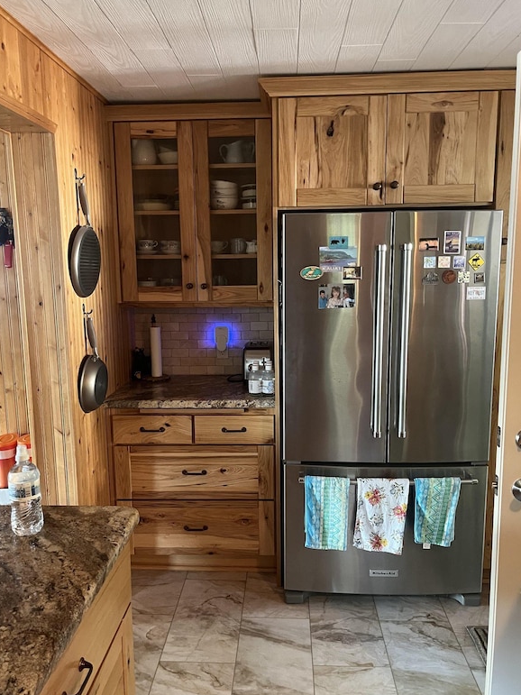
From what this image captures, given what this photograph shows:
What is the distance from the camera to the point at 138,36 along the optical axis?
196cm

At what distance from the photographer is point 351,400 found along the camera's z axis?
7.80ft

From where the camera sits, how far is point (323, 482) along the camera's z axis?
7.87ft

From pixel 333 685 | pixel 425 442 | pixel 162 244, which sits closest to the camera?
pixel 333 685

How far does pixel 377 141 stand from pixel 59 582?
213cm

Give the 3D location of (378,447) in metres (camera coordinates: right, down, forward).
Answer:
(0.53, 0.45, 2.40)

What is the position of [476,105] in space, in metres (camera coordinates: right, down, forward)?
(0.96, -1.07, 2.36)

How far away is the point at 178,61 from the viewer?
86.8 inches

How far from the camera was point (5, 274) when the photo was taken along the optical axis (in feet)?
7.14

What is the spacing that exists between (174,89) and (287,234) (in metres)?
0.93

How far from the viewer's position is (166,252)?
285 cm

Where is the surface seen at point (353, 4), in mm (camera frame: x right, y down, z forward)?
(302, -1108, 1730)

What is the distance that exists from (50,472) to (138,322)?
115 cm

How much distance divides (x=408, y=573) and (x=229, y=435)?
3.48ft

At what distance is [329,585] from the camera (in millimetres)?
2494

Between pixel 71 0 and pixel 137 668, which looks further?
pixel 137 668

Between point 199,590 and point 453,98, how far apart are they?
259 cm

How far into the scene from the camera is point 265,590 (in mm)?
2625

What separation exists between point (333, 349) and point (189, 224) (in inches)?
41.0

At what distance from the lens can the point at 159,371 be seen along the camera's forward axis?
3.10m

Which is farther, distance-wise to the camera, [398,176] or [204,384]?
[204,384]

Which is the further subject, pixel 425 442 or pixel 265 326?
pixel 265 326

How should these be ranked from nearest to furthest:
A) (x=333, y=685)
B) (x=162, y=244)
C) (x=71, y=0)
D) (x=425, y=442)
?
(x=71, y=0), (x=333, y=685), (x=425, y=442), (x=162, y=244)
